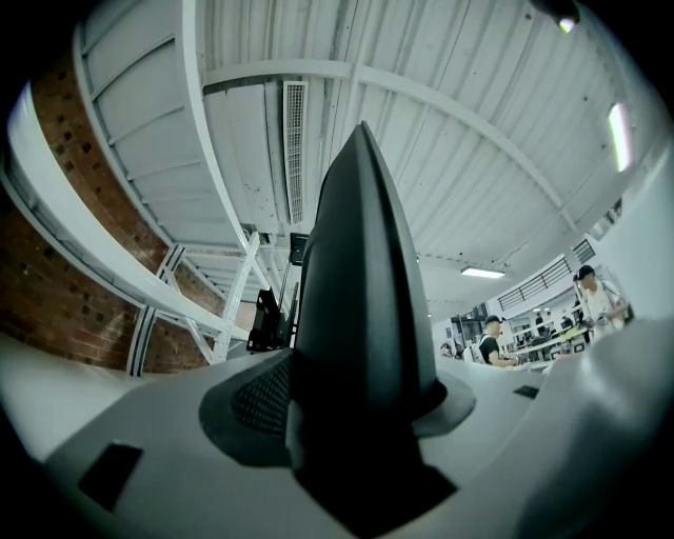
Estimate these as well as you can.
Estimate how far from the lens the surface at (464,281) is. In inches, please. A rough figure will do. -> 128 in.
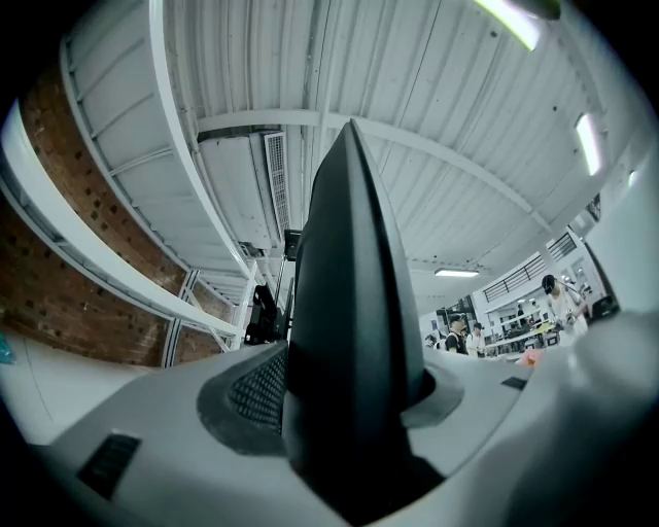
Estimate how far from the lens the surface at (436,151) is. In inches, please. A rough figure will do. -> 40 in.
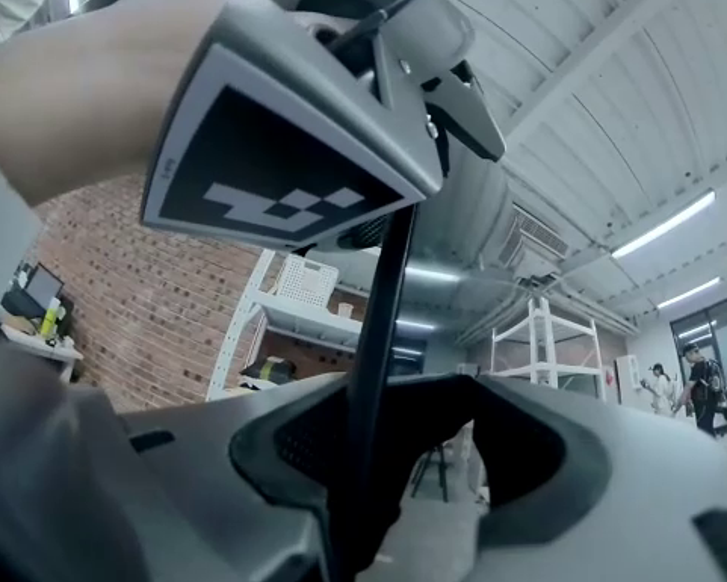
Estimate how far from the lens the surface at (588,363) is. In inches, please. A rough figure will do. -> 69 in.
